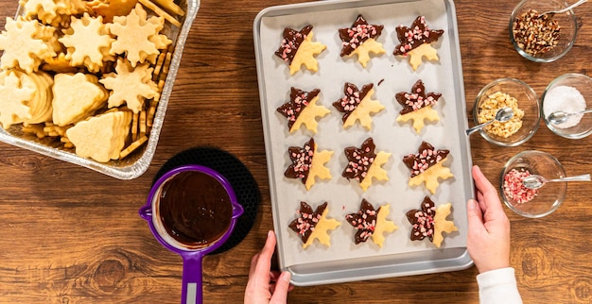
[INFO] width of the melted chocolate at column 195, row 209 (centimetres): 11.6
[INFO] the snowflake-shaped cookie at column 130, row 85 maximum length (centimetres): 8.2
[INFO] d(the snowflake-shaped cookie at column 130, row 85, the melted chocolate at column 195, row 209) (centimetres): 21.7
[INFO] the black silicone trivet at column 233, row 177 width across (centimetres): 15.3
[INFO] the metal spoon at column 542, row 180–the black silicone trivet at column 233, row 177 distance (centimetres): 49.9
